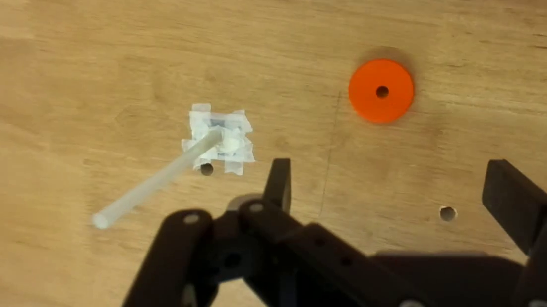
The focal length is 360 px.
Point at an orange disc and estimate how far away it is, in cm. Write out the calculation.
Position in the image: (380, 85)
Endpoints: (348, 91), (413, 91)
Apparent size = 413 - 348 = 65 px
True size ~ 3.7 cm
Distance = focal length * true size / apparent size = 360 * 3.7 / 65 = 20.5 cm
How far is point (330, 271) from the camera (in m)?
0.081
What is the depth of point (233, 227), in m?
0.113
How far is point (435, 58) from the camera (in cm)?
21.0
